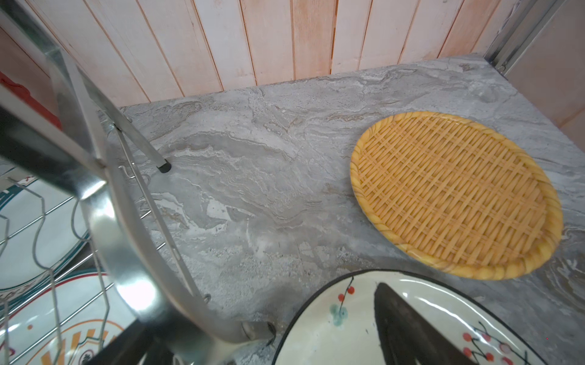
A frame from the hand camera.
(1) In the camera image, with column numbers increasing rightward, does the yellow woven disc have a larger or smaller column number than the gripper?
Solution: larger
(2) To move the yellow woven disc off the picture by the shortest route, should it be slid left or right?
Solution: right
